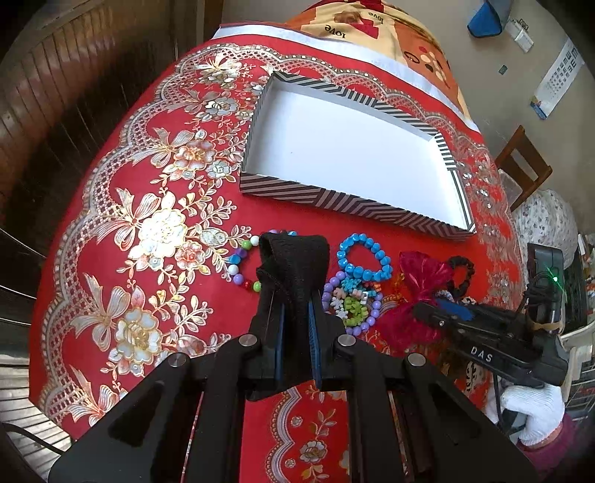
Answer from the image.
Input: Of pixel (153, 198) and pixel (298, 128), which lies nearer to the camera? Answer in a sentence.
Output: Pixel (153, 198) is closer to the camera.
Input: Please estimate how far pixel (284, 157) lies from pixel (298, 128). Measure in centimeters. Tell me briefly.
Output: Roughly 6.4 cm.
Input: Give me the depth of pixel (285, 247). Measure in centimeters. Answer in a sentence.
Output: I'd estimate 12.4 cm.
